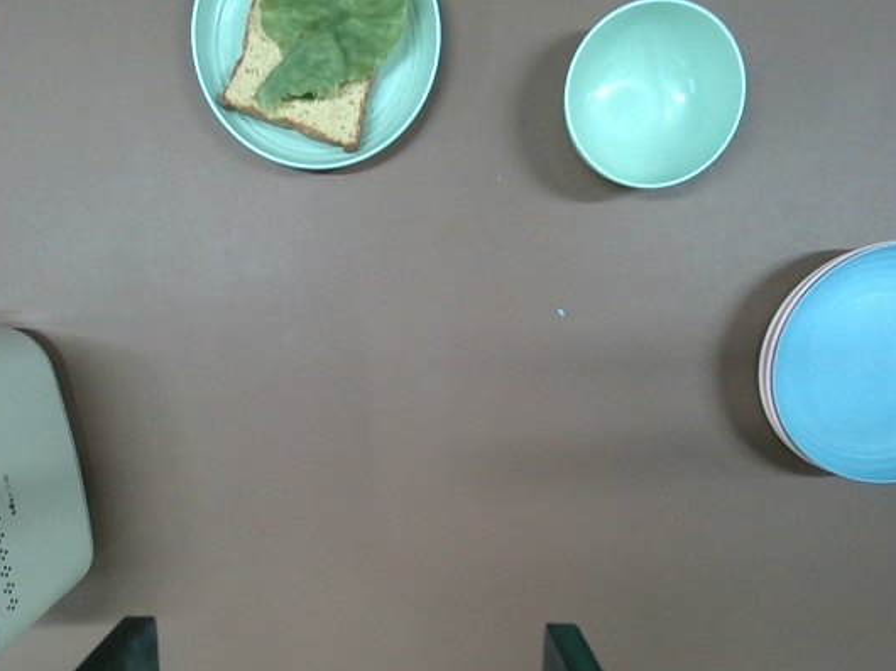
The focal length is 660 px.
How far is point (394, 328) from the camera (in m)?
0.577
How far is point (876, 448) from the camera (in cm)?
55.8
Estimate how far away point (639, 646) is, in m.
0.626
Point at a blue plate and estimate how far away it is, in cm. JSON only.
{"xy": [847, 354], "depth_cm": 54.8}
